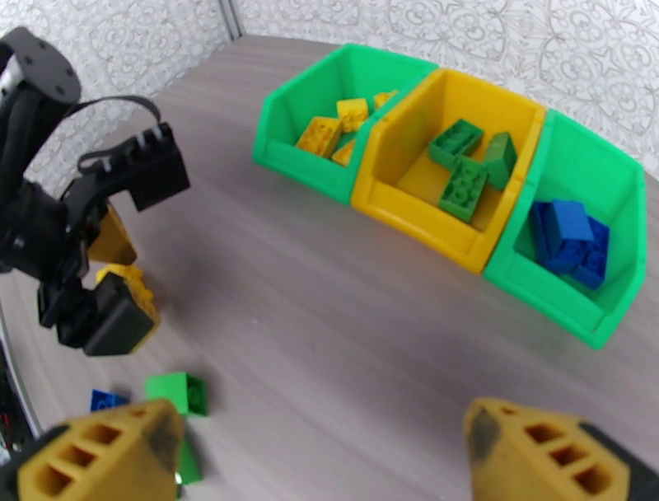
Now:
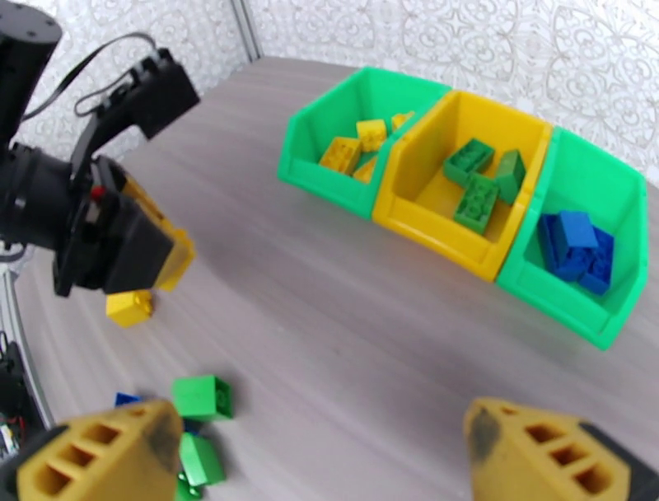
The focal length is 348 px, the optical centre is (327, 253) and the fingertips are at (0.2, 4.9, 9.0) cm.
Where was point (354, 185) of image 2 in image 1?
[332, 169]
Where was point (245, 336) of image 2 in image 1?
[218, 329]
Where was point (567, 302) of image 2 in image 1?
[558, 298]
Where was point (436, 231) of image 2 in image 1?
[419, 219]
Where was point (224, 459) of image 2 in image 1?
[200, 458]
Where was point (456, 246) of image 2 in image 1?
[441, 235]
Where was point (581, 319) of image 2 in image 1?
[573, 316]
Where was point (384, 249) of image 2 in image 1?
[363, 236]
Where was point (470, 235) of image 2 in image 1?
[456, 223]
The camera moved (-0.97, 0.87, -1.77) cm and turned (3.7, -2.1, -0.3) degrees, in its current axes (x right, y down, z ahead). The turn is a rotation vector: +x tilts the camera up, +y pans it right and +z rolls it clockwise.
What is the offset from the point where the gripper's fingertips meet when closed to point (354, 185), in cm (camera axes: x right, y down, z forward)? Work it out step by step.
Same point in image 1: (332, 169)
Lens distortion: small
Corrected for the turn = (332, 169) rotated by (-3.7, 2.1, 0.3) degrees = (345, 192)
Disparity in x = 345 - 354 = -9 px, too small to triangulate
Depth by eye ~ 31.0 cm
Right of the camera = (x - centre x) * depth / focal length = (354 - 327) * 31.0 / 348 = 2.4 cm
Down from the camera = (y - centre y) * depth / focal length = (185 - 253) * 31.0 / 348 = -6.1 cm
From the fingertips = (right, down, depth) - fingertips = (2.4, -6.1, 31.0) - (0.2, 4.9, 9.0) = (2.2, -11.0, 22.0) cm
Between the fingers? no
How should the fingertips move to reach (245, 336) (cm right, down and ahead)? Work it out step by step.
Same point in image 1: (218, 329)
Lens distortion: too large to triangulate
Depth by eye ~ 29.1 cm
Right of the camera ~ -7.2 cm
Down from the camera ~ 7.3 cm
From the fingertips = (right, down, depth) - fingertips = (-7.2, 7.3, 29.1) - (0.2, 4.9, 9.0) = (-7.4, 2.4, 20.1) cm
Between the fingers? no
